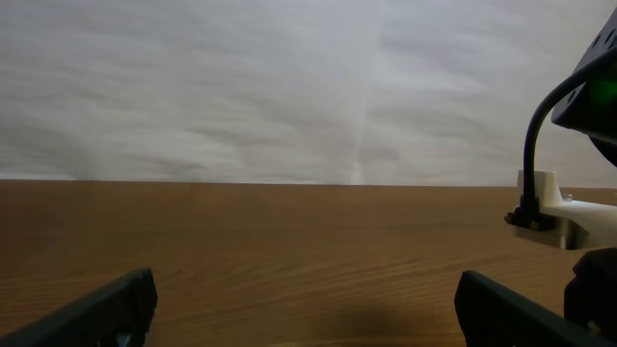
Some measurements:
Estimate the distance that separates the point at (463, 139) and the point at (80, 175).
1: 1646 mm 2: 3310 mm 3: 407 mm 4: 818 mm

4

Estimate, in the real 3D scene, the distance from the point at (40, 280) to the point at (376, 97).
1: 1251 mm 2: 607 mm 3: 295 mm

2

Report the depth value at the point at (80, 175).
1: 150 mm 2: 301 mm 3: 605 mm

3

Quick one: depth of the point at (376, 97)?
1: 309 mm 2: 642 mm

2

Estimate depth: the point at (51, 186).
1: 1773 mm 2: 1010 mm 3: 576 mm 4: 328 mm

3

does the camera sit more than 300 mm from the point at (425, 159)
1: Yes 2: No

1

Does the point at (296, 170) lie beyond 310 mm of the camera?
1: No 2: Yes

2

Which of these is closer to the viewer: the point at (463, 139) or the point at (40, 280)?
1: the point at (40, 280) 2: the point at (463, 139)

1

